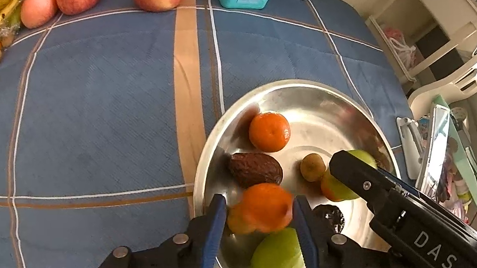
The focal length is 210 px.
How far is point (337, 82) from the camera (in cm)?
26.2
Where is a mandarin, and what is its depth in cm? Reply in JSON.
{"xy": [267, 208], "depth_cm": 11.3}
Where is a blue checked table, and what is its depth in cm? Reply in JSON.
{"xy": [102, 110], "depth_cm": 14.7}
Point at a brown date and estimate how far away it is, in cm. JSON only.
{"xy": [255, 170], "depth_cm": 15.7}
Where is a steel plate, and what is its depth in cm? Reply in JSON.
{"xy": [321, 97], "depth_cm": 20.9}
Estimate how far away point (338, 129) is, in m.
0.230
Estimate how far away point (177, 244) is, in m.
0.071
